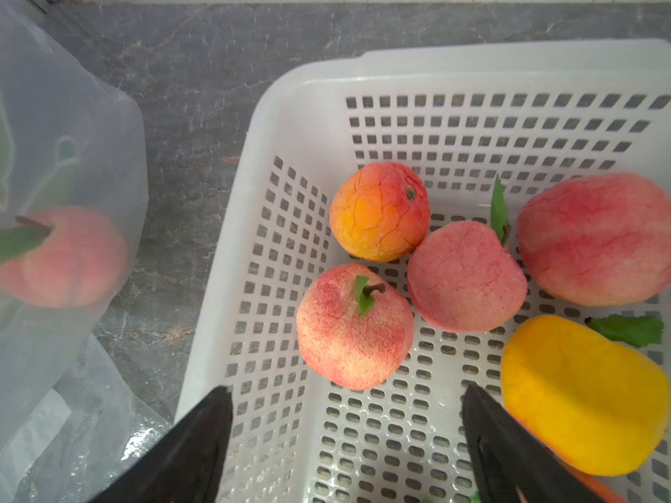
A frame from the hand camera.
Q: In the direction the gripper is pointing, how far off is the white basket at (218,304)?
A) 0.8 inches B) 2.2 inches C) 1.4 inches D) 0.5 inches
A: B)
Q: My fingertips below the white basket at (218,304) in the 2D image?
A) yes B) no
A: A)
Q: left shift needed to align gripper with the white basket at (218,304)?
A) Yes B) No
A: A)
